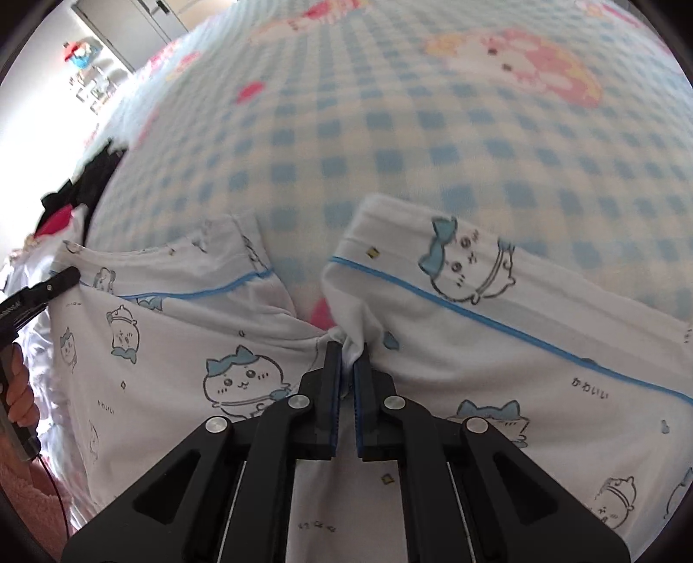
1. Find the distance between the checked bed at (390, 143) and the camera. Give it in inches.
around 5.3 inches
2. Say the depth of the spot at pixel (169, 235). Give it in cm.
around 16.9 centimeters
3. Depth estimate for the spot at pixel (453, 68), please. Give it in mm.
around 146 millimeters
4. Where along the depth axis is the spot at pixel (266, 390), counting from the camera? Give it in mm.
around 109 millimeters
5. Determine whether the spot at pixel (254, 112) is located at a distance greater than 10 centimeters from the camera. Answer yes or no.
yes
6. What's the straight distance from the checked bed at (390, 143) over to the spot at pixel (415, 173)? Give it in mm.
around 27 millimeters
